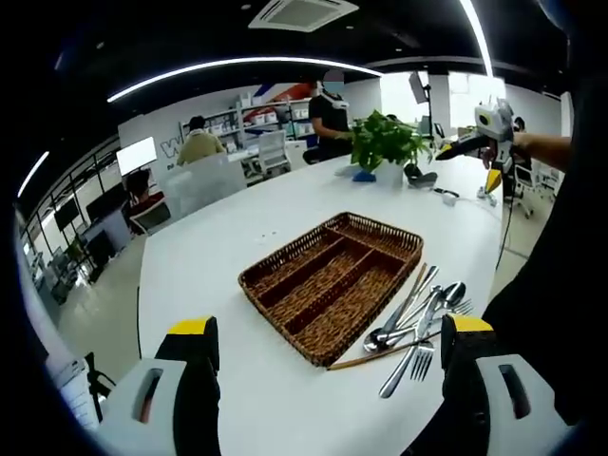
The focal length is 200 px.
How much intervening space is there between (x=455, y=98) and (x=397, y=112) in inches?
66.77

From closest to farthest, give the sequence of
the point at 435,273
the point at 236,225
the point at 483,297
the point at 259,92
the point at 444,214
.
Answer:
1. the point at 483,297
2. the point at 435,273
3. the point at 444,214
4. the point at 236,225
5. the point at 259,92

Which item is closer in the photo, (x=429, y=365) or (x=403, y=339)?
(x=429, y=365)

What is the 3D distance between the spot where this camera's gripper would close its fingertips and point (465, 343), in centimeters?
9.0

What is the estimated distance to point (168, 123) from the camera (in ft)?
10.75

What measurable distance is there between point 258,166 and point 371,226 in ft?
8.55

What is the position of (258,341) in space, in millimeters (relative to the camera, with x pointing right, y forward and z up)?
(-115, 309, -193)

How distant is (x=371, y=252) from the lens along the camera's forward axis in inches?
16.81

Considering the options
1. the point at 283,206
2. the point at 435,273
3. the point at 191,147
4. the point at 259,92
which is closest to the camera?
the point at 435,273

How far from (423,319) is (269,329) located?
284 millimetres

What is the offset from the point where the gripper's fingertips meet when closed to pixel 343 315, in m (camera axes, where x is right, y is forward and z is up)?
(0.039, 0.220, -0.100)

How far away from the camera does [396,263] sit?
396 mm

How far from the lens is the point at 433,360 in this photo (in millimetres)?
238

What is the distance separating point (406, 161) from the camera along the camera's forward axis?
724 millimetres

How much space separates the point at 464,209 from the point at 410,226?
1.021 ft

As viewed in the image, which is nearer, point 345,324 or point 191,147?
point 345,324

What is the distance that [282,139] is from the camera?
263.4cm

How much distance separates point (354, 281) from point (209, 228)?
627 millimetres

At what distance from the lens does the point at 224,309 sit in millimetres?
375

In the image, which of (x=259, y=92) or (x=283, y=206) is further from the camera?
(x=259, y=92)

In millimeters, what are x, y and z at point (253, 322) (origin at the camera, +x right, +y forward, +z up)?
(-136, 346, -173)

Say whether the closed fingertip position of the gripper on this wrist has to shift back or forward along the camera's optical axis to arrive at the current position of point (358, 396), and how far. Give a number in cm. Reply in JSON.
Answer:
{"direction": "forward", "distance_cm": 8.9}

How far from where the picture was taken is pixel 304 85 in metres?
4.63

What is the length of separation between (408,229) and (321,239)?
268 millimetres

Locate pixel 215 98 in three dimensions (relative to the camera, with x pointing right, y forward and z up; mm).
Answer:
(-2735, 3670, 3409)

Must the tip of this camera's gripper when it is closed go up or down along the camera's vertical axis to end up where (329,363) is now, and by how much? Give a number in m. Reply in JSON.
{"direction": "down", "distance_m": 0.150}

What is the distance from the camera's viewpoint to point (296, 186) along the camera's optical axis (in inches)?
40.82
